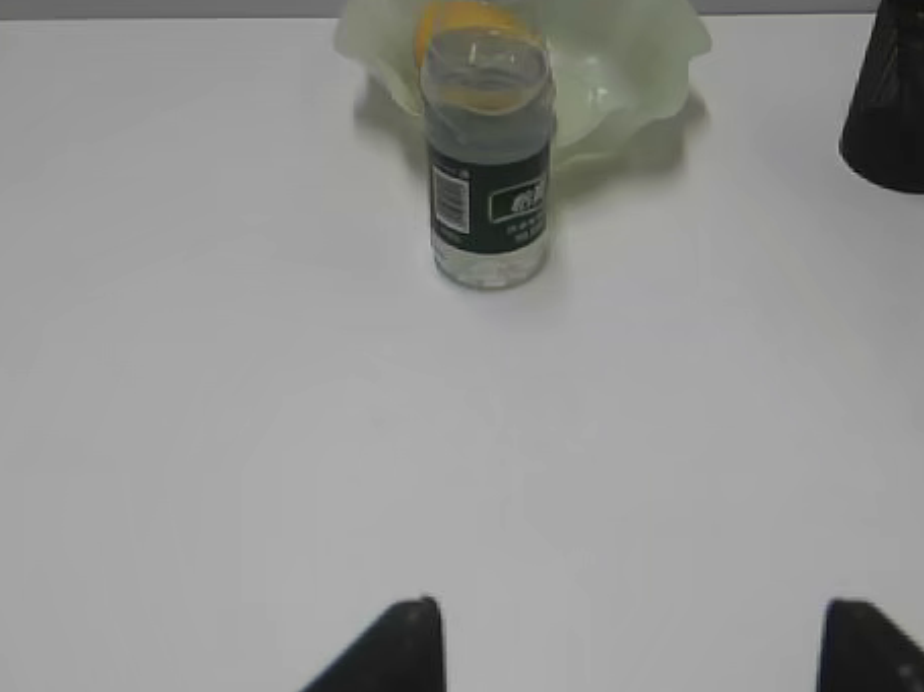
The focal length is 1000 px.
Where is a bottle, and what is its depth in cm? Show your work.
Pixel: (488, 74)
Endpoints: (425, 120), (553, 120)
Span in pixels = 553 - 425 = 128 px
True span ≈ 5.7 cm
Depth = focal length · true span / span in pixels = 1000 · 5.7 / 128 = 44.5 cm
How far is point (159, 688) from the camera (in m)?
0.355
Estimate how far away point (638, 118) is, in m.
0.550
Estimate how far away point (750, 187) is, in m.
0.579
